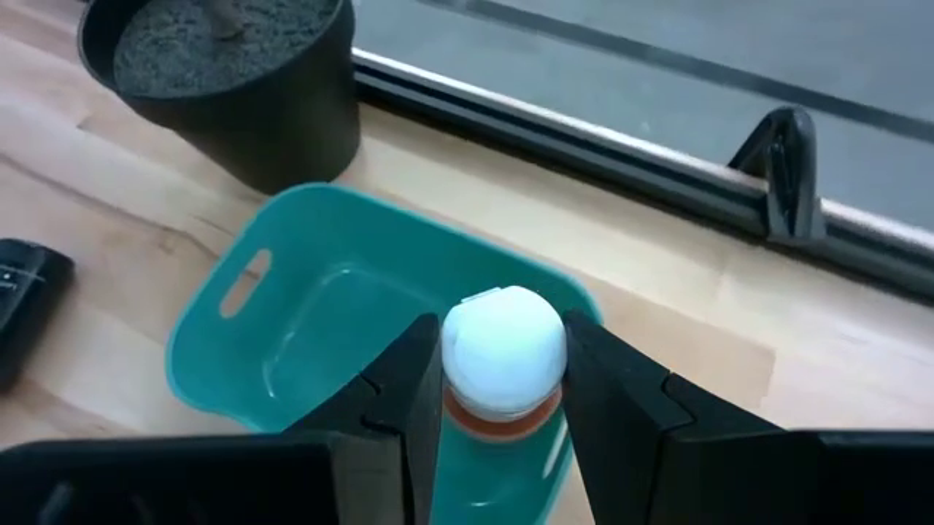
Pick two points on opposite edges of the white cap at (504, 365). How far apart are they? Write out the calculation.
Real span ≈ 2.8 cm
Endpoints: (498, 287), (509, 421)
Span in the image = √((509 - 498)² + (421 - 287)²) = 134 px
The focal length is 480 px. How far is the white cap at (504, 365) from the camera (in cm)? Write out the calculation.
Distance from the camera = focal length × real span / span in the image = 480 × 2.8 / 134 = 10.0 cm
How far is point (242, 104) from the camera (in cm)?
19.5
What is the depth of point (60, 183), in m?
0.299
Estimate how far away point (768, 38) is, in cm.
103.4
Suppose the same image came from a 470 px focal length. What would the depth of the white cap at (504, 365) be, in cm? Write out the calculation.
Distance from the camera = focal length × real span / span in the image = 470 × 2.8 / 134 = 9.8 cm
